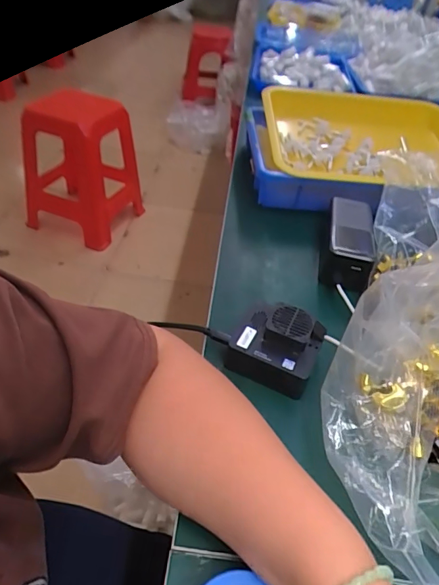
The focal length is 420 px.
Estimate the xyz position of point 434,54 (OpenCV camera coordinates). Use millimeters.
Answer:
(478, -530, 942)

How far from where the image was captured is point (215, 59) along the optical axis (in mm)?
2513

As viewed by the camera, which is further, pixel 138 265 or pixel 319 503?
pixel 138 265

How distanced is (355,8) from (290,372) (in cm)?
170.4

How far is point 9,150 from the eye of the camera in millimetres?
1530

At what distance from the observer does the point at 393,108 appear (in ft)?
2.354

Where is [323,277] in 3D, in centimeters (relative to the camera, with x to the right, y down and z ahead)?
(12.4, -1.8, 50.3)

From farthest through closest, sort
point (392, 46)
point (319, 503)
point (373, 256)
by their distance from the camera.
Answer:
point (392, 46) → point (373, 256) → point (319, 503)

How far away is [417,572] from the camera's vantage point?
10.18 inches

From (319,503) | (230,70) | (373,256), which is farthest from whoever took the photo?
(230,70)

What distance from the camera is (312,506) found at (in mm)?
234

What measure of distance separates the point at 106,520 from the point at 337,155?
59.0 centimetres

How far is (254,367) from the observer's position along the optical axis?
0.385 metres

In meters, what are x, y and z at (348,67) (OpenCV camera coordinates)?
(0.346, -0.603, 1.132)

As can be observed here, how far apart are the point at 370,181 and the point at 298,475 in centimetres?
45.0

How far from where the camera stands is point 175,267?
65.74 inches

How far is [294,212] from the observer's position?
609mm

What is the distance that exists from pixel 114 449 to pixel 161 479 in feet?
0.138

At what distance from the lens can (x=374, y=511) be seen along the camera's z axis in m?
0.294

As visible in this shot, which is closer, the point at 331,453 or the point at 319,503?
the point at 319,503

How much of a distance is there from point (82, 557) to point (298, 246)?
47.2cm

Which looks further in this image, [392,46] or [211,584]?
[392,46]

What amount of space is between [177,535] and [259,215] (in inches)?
17.47
